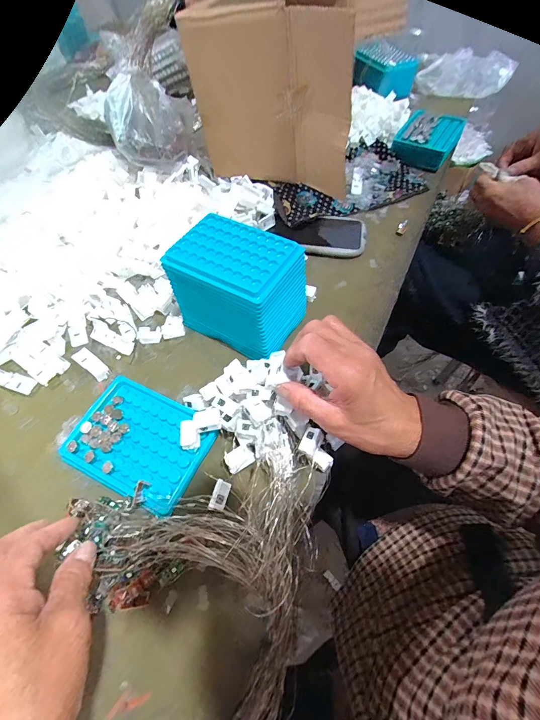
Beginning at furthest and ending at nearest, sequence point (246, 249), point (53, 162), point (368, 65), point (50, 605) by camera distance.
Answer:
1. point (368, 65)
2. point (53, 162)
3. point (246, 249)
4. point (50, 605)

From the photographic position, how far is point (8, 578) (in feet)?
0.63

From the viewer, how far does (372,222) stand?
1.726ft

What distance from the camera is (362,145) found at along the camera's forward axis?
0.62m

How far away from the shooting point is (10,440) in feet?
1.18

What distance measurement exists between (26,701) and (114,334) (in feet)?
1.09

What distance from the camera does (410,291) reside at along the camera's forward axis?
62.2 centimetres

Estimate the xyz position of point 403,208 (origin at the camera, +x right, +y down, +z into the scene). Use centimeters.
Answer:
(21.9, -24.7, 54.4)

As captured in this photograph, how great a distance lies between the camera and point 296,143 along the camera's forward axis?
485 mm

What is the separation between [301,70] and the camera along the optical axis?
1.324ft

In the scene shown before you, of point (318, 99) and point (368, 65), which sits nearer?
point (318, 99)

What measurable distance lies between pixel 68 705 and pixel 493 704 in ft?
0.73

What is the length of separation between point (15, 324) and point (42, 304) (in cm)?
4.1

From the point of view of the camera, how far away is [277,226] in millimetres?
517

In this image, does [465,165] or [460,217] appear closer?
[460,217]

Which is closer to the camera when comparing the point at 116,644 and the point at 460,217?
the point at 116,644

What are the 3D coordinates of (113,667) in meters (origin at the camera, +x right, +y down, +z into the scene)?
(-0.120, 0.237, 0.255)

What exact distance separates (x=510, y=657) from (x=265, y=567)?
0.17 meters

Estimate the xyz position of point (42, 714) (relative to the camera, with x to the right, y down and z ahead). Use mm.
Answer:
(-110, 172, 161)

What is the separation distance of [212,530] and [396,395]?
19.3 cm

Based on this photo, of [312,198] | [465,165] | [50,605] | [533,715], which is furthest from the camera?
[465,165]

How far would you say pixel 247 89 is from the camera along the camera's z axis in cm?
46.9

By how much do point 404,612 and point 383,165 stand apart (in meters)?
0.67
